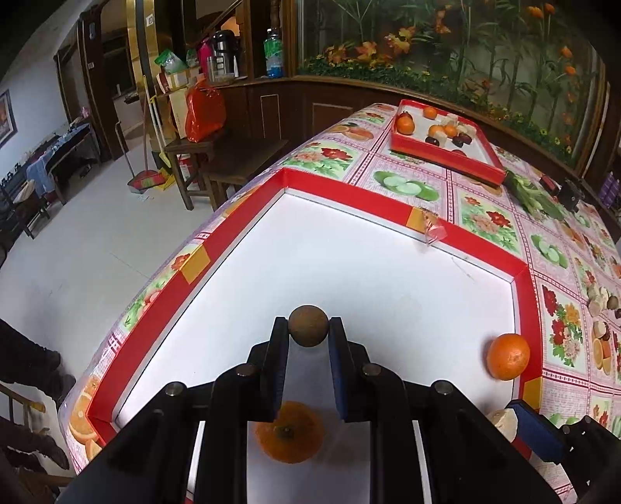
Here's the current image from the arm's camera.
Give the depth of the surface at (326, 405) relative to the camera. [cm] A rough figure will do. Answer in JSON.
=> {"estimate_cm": 12}
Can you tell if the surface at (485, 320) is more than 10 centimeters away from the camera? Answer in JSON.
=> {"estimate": true}
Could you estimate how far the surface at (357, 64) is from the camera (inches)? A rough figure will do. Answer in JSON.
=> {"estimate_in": 35}
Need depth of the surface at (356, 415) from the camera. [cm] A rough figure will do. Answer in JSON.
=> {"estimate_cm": 7}
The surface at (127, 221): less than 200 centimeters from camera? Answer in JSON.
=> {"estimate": true}
